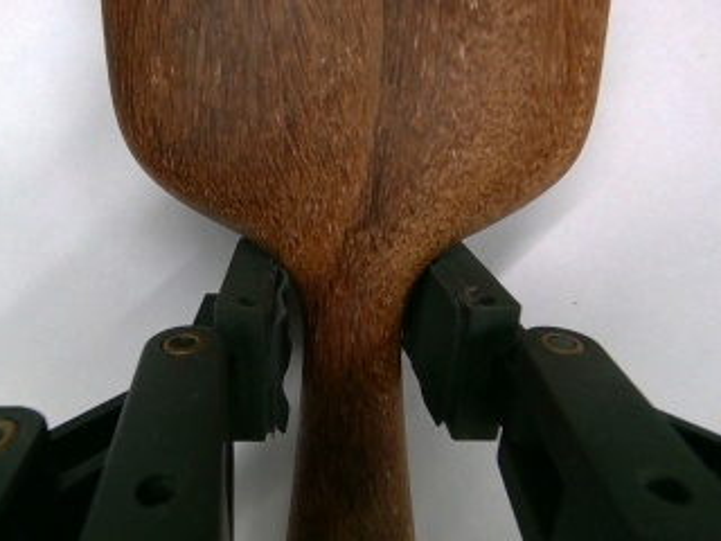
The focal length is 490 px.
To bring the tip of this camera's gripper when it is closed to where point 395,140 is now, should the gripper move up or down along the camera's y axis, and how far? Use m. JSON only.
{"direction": "up", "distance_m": 0.020}

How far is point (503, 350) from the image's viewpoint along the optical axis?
0.071 metres

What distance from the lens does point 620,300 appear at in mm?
119

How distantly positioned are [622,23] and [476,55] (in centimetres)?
7.5

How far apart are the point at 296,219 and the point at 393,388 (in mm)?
31

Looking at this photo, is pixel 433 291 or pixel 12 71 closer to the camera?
pixel 433 291

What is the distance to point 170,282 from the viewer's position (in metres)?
0.107

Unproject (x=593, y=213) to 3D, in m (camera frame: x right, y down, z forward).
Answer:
(0.054, -0.013, 0.119)

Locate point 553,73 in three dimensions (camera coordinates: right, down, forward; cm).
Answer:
(2.7, -2.8, 7.2)

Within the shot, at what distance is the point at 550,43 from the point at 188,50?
5.1cm

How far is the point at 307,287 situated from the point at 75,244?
0.065m

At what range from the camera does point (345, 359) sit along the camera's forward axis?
0.249 feet

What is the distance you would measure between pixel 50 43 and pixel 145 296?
0.202 feet

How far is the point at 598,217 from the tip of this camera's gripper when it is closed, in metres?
0.058

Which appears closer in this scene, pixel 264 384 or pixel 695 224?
pixel 264 384

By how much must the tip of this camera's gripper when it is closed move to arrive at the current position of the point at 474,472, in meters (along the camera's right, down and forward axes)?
(0.027, 0.044, 0.003)

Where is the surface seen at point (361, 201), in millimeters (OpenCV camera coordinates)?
(0, -10, 70)

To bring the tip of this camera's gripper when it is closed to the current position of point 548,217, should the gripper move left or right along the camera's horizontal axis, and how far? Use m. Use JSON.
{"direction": "right", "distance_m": 0.044}

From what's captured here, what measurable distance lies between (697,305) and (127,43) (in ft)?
0.430

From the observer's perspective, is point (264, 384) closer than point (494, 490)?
Yes

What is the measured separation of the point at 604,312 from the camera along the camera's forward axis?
11.9cm

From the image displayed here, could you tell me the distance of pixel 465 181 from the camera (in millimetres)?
72

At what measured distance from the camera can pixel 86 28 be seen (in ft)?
0.346

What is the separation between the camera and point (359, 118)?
6.7 cm

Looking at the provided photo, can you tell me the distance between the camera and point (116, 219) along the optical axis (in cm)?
10.6
